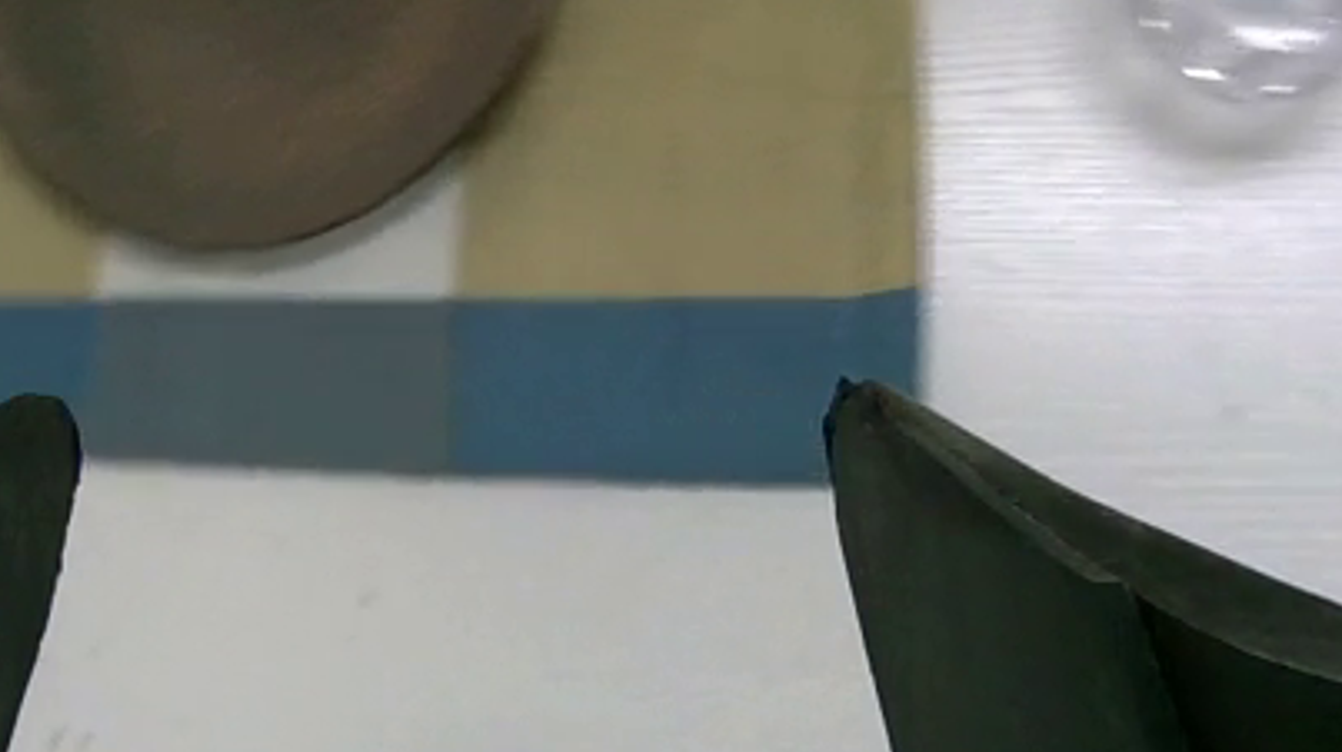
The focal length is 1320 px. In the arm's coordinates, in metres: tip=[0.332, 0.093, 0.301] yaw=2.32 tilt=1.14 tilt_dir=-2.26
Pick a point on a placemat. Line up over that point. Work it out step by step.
Placemat: pixel (634, 287)
Going straight down, the gripper lands at: (745, 516)
Error right in the picture ≈ -0.030 m
Error up in the picture ≈ 0.073 m
Picture right, in the arm's axes = (cos(yaw), sin(yaw)) = (cos(2.32), sin(2.32)) = (-0.681, 0.732)
Picture up, in the arm's axes = (-sin(yaw), cos(yaw)) = (-0.732, -0.681)
Move = error right * picture right + error up * picture up = -0.030 * (-0.681, 0.732) + 0.073 * (-0.732, -0.681) = (-0.033, -0.072) m
New position = tip + move = (0.332, 0.093) + (-0.033, -0.072) = (0.299, 0.021) m
Length of the move = sqrt((-0.033)^2 + (-0.072)^2) = 0.079 m
Lined up to begin with (within 0.02 m)? 0.079 >= 0.02, so no
